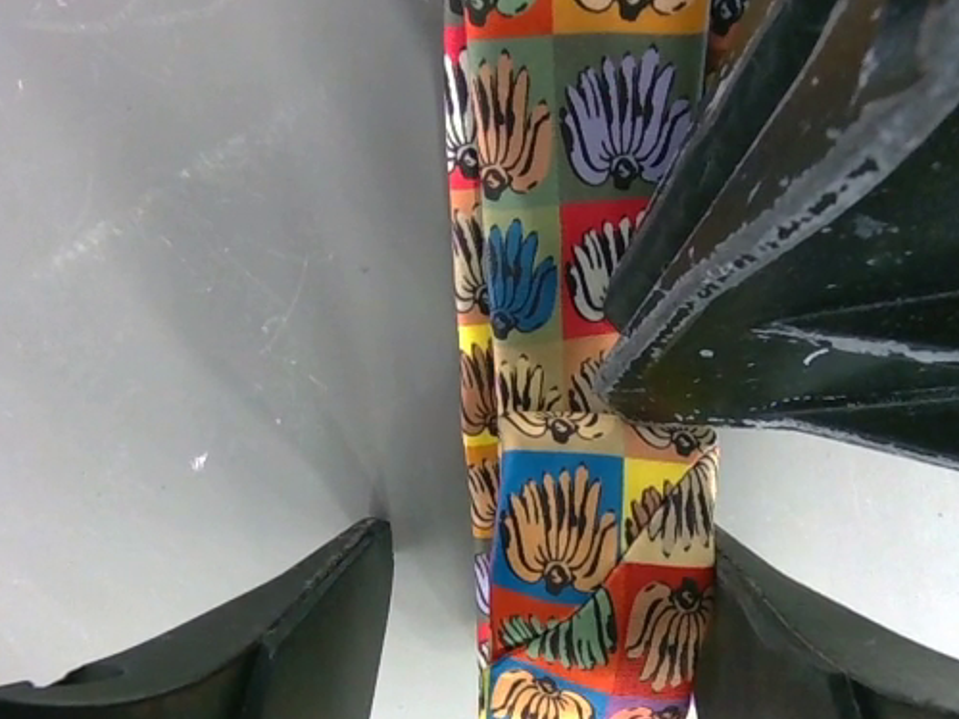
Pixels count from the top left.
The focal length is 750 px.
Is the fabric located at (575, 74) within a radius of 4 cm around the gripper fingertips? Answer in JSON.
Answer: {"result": false}
